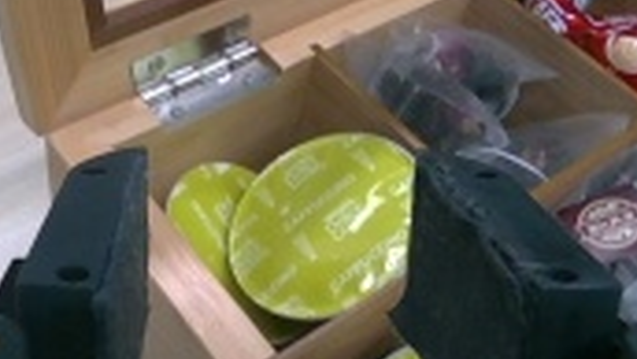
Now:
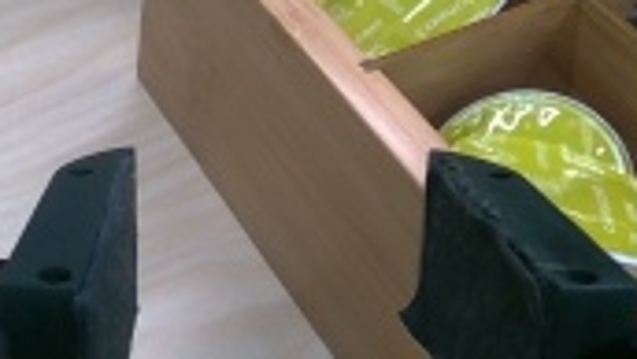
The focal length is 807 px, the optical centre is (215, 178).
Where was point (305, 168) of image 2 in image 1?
out of view
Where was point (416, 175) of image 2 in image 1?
out of view
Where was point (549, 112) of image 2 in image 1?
out of view
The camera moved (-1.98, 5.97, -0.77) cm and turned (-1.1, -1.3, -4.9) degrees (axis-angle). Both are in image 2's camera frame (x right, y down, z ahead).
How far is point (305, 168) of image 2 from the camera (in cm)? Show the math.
Match in image 1: out of view, so can't triangulate
Depth ≈ 19.1 cm
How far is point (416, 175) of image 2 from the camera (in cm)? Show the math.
Match in image 1: out of view, so can't triangulate
Depth ≈ 15.6 cm
